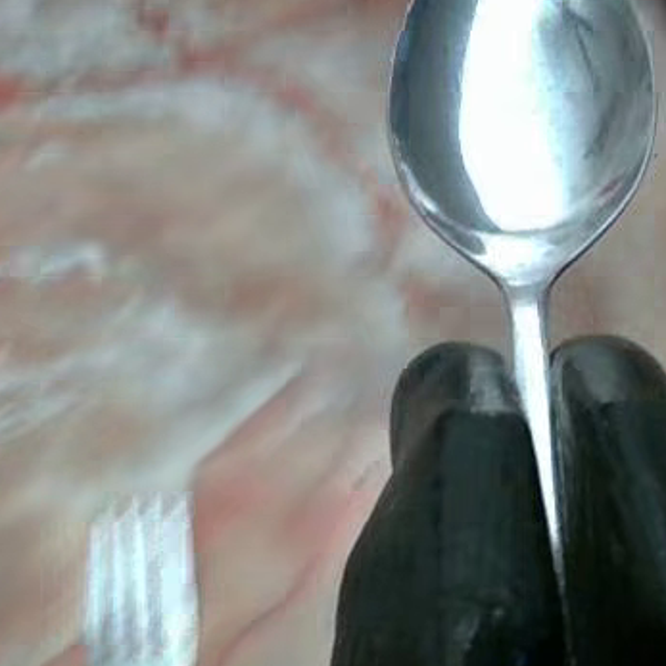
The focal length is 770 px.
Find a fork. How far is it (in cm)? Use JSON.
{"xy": [142, 607], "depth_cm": 19.4}
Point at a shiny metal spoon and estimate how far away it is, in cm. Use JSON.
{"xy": [521, 110], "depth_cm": 11.6}
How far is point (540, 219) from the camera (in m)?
0.115
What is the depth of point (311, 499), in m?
0.219
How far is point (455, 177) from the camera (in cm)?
11.8
